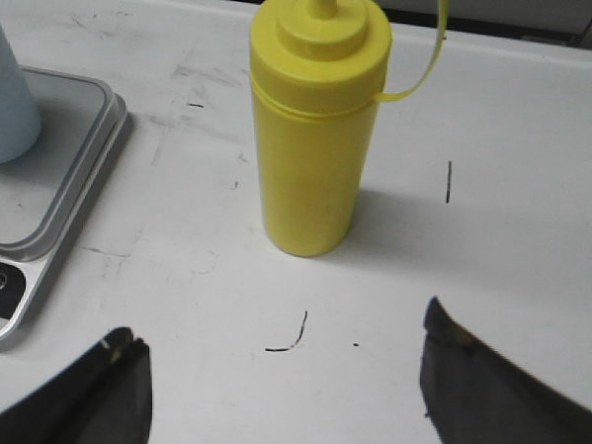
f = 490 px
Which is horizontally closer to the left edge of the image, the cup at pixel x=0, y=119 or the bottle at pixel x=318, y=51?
The cup.

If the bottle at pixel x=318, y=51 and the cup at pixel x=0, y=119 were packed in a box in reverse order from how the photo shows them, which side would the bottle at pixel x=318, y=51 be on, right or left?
Left.

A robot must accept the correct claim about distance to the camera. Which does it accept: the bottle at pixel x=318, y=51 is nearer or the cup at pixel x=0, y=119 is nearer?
The bottle is nearer.

